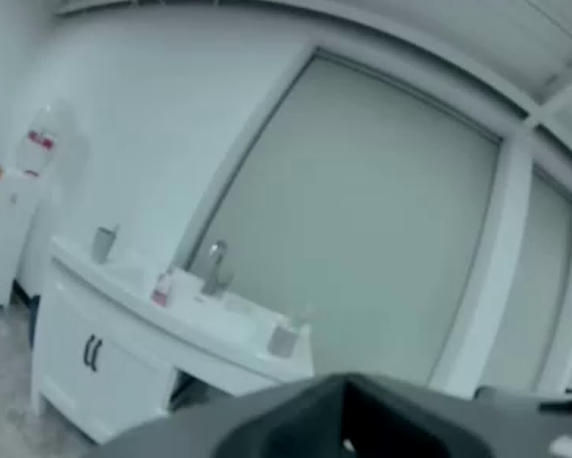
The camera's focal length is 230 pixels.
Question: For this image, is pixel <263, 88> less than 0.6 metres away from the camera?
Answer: No

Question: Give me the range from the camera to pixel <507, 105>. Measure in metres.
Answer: 1.186 metres

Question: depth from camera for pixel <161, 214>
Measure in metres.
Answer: 1.236 metres

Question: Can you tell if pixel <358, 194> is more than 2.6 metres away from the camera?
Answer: No

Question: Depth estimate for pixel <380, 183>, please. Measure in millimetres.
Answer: 1327 millimetres

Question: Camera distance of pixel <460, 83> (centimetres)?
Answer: 125.3 centimetres

